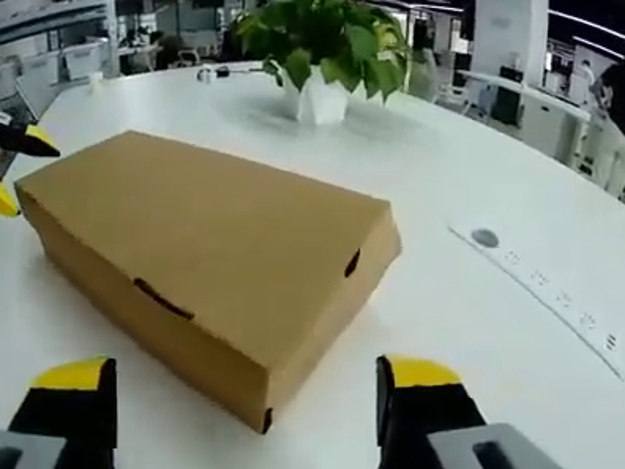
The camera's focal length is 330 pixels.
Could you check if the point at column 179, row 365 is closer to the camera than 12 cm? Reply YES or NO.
NO
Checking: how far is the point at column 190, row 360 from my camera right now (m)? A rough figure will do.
Around 0.16 m
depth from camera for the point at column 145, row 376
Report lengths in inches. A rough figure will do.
Around 8 in
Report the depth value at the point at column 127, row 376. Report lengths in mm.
Around 188 mm
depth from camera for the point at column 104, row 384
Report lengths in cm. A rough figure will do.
Around 8 cm
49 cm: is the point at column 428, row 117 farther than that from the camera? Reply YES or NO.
YES
